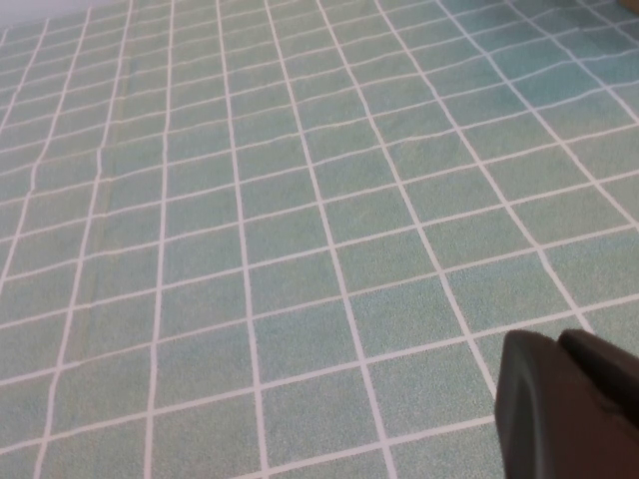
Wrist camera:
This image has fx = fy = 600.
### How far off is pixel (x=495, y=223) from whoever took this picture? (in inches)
roughly 12.3 in

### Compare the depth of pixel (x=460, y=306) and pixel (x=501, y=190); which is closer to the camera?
pixel (x=460, y=306)

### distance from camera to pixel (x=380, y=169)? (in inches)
roughly 14.4 in

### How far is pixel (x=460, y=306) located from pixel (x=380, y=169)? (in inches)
roughly 4.7 in

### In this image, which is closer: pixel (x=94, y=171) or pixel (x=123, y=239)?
pixel (x=123, y=239)

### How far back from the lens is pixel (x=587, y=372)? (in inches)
roughly 3.7 in

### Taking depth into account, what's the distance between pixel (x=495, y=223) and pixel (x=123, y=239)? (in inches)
roughly 8.4 in

